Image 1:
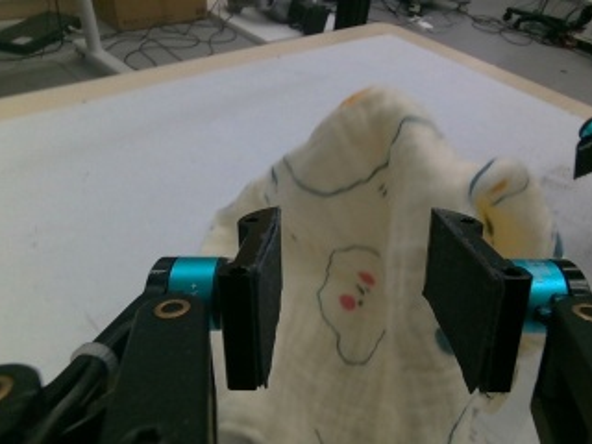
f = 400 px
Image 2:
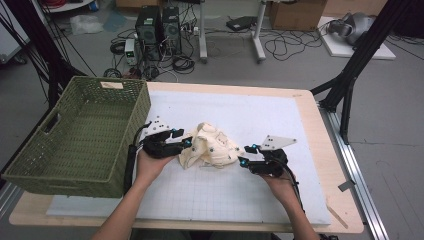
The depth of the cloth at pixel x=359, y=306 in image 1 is 166 mm.
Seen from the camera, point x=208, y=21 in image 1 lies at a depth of 2317 mm.
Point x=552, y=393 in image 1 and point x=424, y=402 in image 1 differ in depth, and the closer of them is point x=552, y=393 in image 1.
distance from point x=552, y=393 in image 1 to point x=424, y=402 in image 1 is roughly 61 mm
